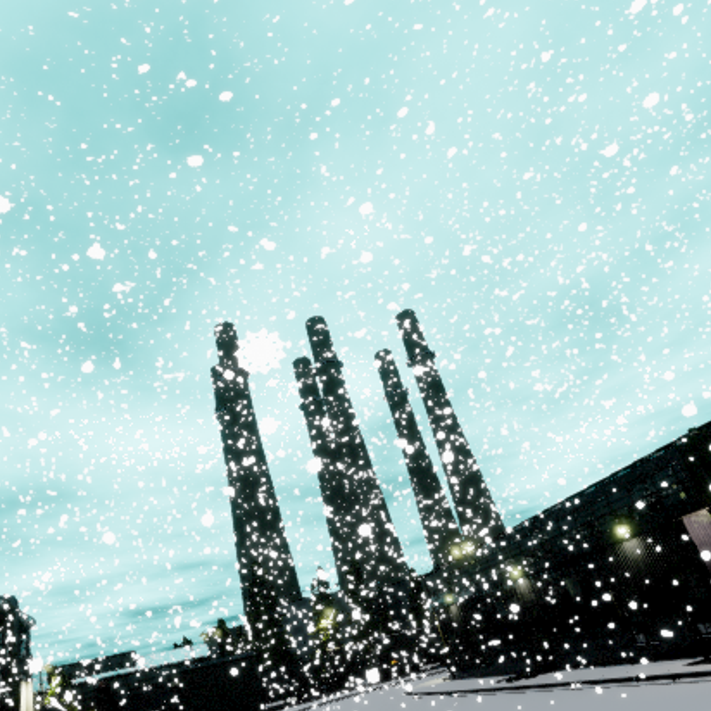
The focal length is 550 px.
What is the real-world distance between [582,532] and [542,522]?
268cm

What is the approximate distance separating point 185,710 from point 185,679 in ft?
3.06

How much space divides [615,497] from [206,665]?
19800 millimetres

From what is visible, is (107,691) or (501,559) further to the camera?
(501,559)

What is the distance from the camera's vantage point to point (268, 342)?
72.4 inches

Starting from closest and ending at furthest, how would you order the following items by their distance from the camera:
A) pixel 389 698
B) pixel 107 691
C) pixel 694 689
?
pixel 107 691
pixel 694 689
pixel 389 698

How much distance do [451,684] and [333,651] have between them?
1343 inches

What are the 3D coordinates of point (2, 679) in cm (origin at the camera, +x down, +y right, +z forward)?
(3207, -3494, 4672)

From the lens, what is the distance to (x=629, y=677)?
21235mm

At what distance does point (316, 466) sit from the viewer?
359 cm

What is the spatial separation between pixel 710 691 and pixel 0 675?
5881cm

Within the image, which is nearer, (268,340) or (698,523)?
(268,340)

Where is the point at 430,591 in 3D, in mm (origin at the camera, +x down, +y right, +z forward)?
(19106, 5825, 43161)

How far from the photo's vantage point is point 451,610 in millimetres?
40366

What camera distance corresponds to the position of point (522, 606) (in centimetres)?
3279

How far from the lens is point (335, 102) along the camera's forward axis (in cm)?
1001

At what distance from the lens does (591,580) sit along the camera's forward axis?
2787cm

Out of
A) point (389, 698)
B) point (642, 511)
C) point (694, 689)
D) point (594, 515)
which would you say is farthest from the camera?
point (389, 698)

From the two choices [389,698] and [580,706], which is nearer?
[580,706]

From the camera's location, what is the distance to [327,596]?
74.7m

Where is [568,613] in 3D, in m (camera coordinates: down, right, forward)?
(13.86, 11.08, 29.31)

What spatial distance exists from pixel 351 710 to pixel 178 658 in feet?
130

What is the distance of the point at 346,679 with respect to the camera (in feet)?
213
